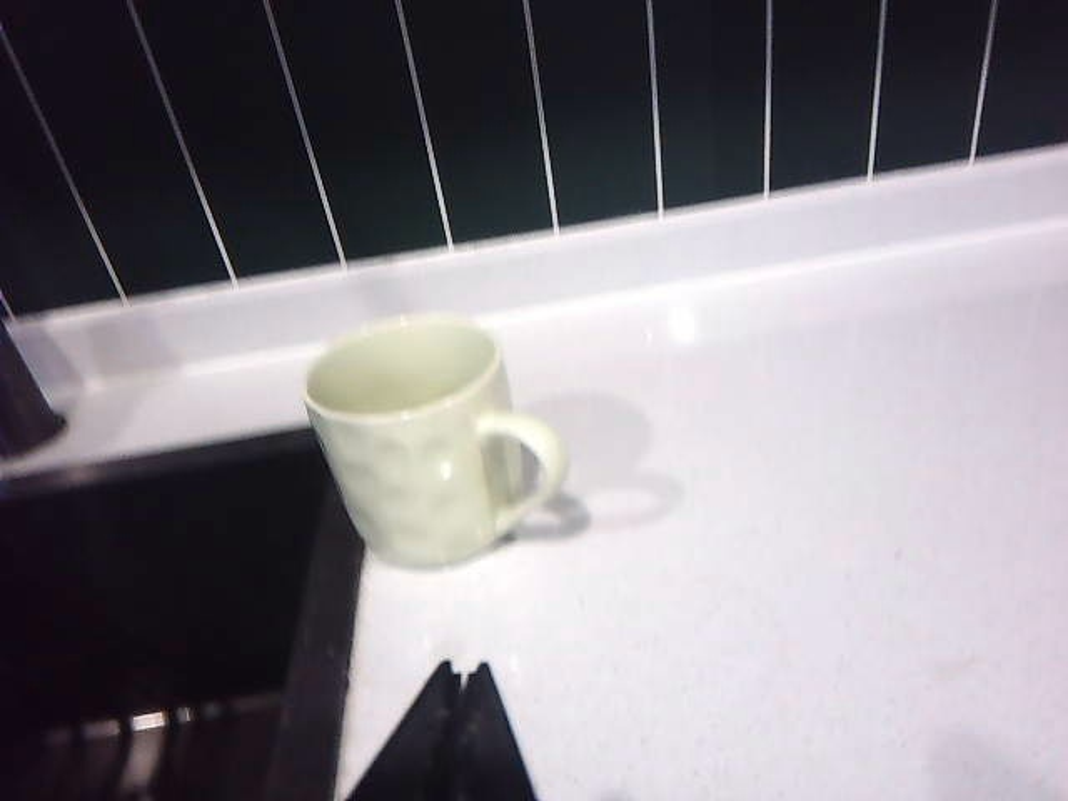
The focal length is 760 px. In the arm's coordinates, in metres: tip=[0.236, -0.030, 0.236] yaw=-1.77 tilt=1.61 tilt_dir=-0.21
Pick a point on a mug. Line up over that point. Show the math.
Mug: at (419, 441)
Spot straight below the gripper: below the image
Offset right in the image ≈ -0.056 m
Offset up in the image ≈ 0.191 m
Image right, in the arm's axes = (cos(yaw), sin(yaw)) = (cos(-1.77), sin(-1.77)) = (-0.198, -0.980)
Image up, in the arm's axes = (-sin(yaw), cos(yaw)) = (0.980, -0.198)
Move = offset right × image right + offset up × image up = -0.056 × (-0.198, -0.980) + 0.191 × (0.980, -0.198) = (0.198, 0.017) m
Goal = tip + move = (0.236, -0.030) + (0.198, 0.017) = (0.434, -0.013) m
Distance to move = √(0.198² + 0.017²) = 0.199 m
Lined up to begin with (within 0.02 m)? 0.199 ≥ 0.02, so no
